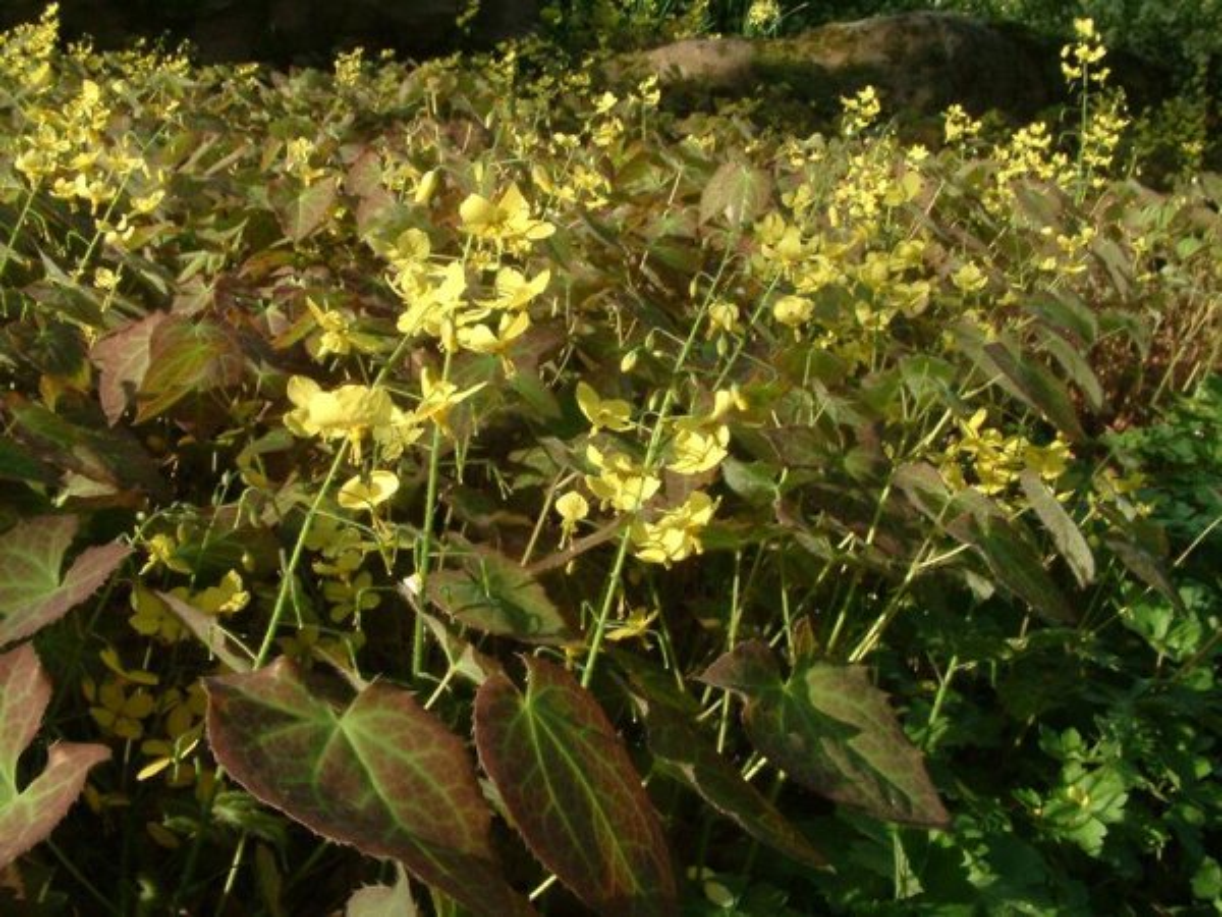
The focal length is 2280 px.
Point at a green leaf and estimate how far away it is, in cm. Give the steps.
Location: (831, 734)
Opposite edges: (721, 657), (948, 822)
Apparent size = sqrt((948 - 721)^2 + (822 - 657)^2) = 281 px
True size: about 7.5 cm
Distance from the camera = focal length * true size / apparent size = 2280 * 7.5 / 281 = 60.9 cm
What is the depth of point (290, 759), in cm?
52.6
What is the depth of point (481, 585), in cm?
62.3
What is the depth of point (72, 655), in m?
0.635
